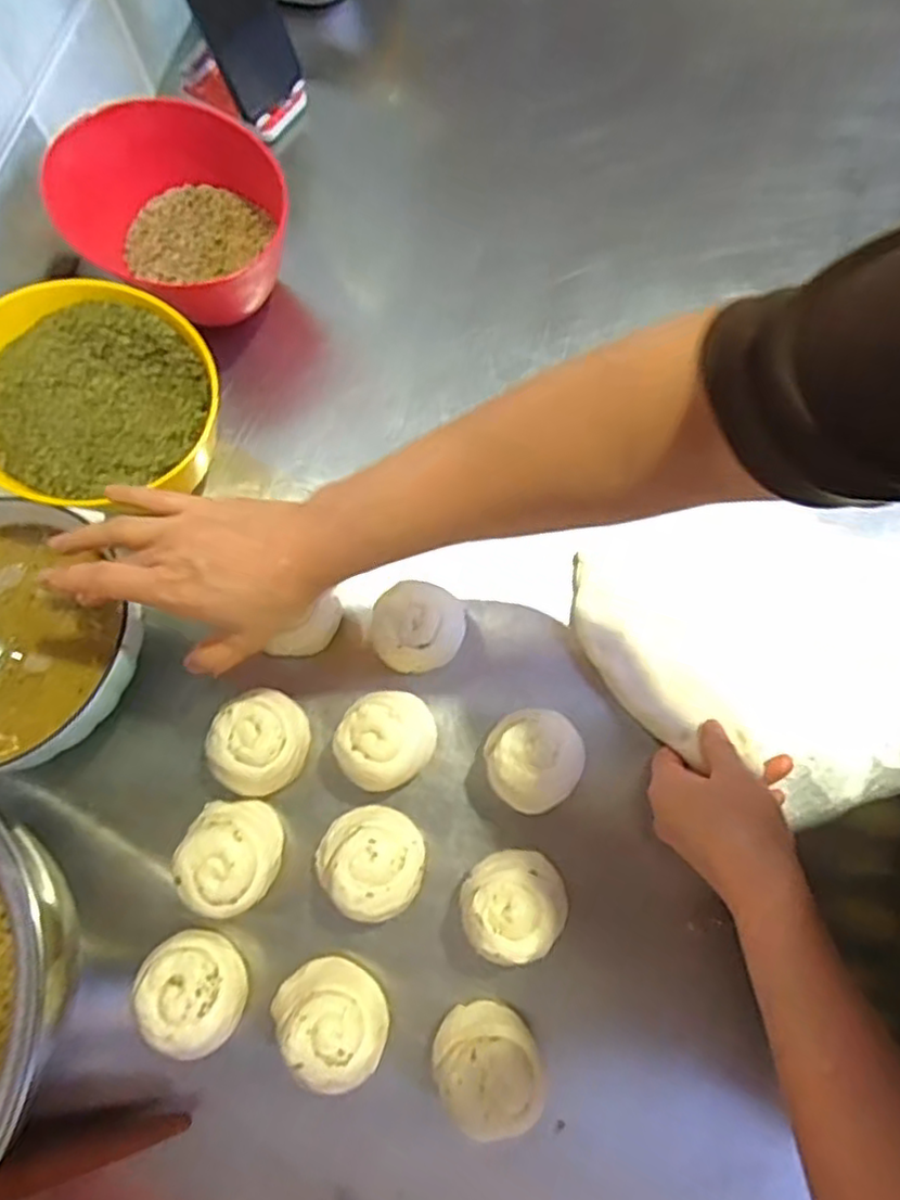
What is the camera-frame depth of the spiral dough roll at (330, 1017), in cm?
44.0
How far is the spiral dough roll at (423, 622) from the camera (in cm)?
50.9
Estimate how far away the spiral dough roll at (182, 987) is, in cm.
44.0
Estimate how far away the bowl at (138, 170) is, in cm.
56.1
